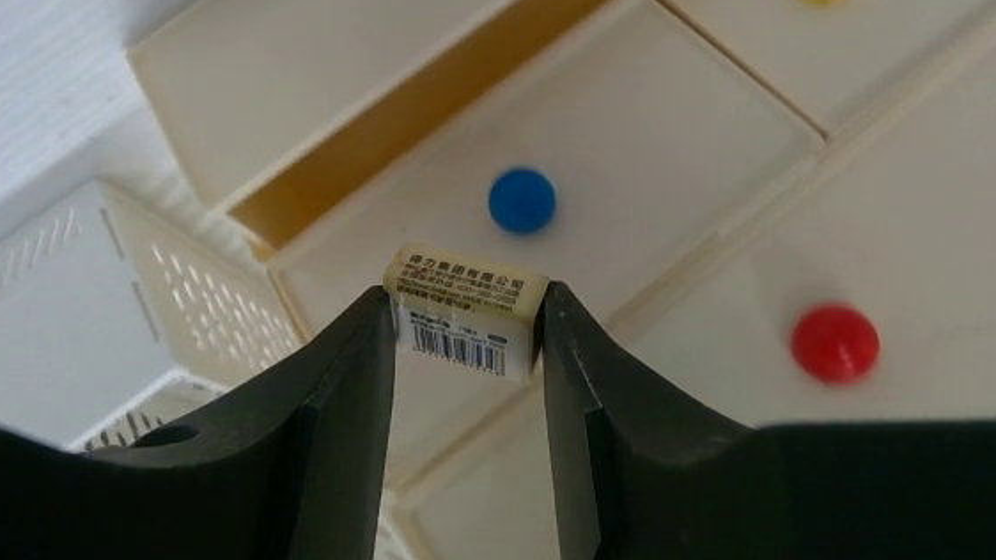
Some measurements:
(1) Camera-relative depth: does the small cream eraser move closer or farther to get to the open drawer @ (387, 29)? Format: JSON
Solution: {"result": "farther"}
(2) The blue knob doesn't move, so does the small cream eraser have to travel farther from the camera or closer to the camera to get to it? Format: JSON
Solution: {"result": "farther"}
(3) Is the blue knob too wide for the fingers, given they open to 1.8 inches? Format: JSON
Solution: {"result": false}
(4) With the gripper camera view in mind, would the small cream eraser be wider than 2 inches? Format: JSON
Solution: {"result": false}
(5) Picture-wise, does getting the blue knob to the small cream eraser require moving it down or up? Format: JSON
Solution: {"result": "down"}
(6) In the image, should the blue knob move up or down to reach the open drawer @ (387, 29)? Format: JSON
Solution: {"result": "up"}
